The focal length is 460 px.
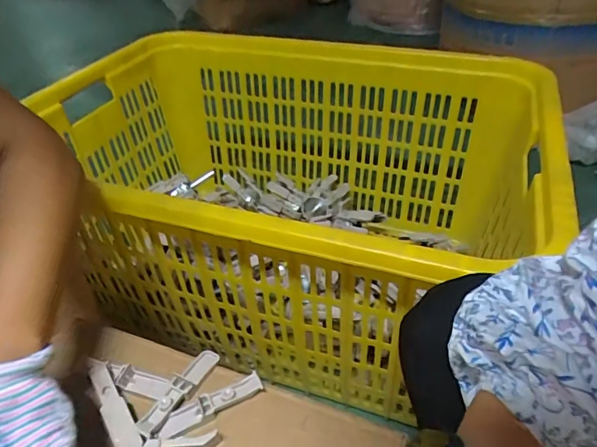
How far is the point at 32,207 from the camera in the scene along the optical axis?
0.418 m

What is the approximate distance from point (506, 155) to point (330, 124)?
378mm

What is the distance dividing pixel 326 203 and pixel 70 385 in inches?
26.65

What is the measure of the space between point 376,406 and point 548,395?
1.729 feet

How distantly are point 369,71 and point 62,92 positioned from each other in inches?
23.19

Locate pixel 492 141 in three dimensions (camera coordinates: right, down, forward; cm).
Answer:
(39.1, -16.5, 92.0)

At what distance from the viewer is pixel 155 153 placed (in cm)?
108.0

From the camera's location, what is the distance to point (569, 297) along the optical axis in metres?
0.268

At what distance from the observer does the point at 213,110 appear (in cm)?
111.4

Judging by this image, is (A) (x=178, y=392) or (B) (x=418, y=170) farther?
(B) (x=418, y=170)

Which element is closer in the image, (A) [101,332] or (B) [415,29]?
(A) [101,332]

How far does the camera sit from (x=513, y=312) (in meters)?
0.290

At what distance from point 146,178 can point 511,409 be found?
95.6cm

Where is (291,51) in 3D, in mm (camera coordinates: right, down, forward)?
(-16, -366, 972)

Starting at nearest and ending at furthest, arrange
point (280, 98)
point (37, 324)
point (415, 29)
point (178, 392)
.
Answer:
1. point (37, 324)
2. point (178, 392)
3. point (280, 98)
4. point (415, 29)

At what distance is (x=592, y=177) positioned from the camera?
1.245 metres

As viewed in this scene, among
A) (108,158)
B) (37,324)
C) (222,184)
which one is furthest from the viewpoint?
(222,184)

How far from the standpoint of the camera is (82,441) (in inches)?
15.20

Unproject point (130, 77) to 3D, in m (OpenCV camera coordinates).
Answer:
(-0.347, -0.302, 0.946)

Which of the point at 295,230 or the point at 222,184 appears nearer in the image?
the point at 295,230

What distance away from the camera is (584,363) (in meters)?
0.249

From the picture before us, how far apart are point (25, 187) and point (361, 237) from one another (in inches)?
12.58

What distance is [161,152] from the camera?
1098 millimetres
